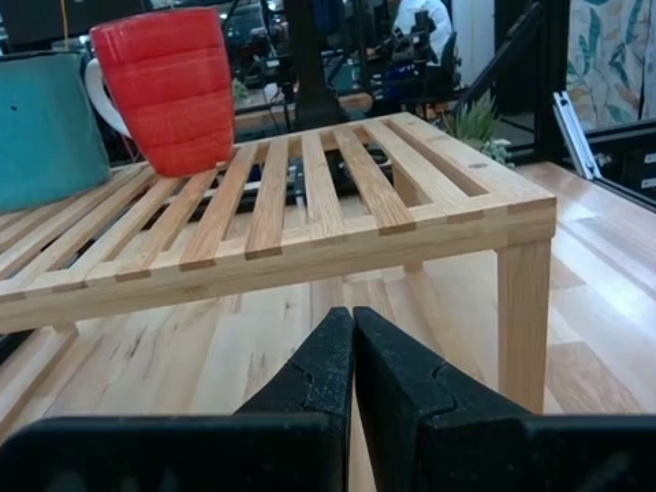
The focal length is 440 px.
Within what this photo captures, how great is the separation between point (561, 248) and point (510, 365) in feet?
1.123

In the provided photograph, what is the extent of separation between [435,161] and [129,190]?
0.703 feet

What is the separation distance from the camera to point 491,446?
0.042 meters

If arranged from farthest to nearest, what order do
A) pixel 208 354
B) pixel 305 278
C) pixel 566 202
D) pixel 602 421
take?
pixel 566 202, pixel 208 354, pixel 305 278, pixel 602 421

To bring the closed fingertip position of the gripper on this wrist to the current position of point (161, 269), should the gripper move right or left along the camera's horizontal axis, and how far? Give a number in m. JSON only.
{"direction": "left", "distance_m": 0.079}

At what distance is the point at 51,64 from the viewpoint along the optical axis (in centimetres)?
29.5

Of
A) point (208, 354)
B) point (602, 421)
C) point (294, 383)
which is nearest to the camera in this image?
point (602, 421)

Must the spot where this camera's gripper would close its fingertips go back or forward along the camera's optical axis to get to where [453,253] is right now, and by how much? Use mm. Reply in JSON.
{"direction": "forward", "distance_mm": 90}

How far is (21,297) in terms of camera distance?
0.196 m

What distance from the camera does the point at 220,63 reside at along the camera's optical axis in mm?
327

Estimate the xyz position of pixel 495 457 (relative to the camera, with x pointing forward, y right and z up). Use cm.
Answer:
(4.1, 1.6, -2.0)

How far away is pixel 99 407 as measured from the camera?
1.321 feet

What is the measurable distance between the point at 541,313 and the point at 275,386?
0.187 meters

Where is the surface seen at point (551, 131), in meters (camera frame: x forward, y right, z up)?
(0.753, 0.372, 0.190)

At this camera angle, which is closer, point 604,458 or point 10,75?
point 604,458

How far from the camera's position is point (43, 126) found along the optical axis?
302 millimetres

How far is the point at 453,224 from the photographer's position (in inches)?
7.60

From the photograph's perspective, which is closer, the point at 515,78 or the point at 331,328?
the point at 331,328

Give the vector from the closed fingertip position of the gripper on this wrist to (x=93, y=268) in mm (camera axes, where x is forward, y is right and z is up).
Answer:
(94, -116, 9)

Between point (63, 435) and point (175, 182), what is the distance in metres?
0.309

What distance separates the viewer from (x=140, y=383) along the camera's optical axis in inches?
16.74

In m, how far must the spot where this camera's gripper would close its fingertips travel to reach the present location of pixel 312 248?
0.087

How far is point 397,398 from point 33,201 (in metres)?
0.345

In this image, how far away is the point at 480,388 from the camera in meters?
0.067

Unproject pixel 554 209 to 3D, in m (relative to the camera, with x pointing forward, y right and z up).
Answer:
(0.193, 0.097, 0.015)

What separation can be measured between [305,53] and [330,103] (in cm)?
7.5

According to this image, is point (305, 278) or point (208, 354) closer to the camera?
point (305, 278)
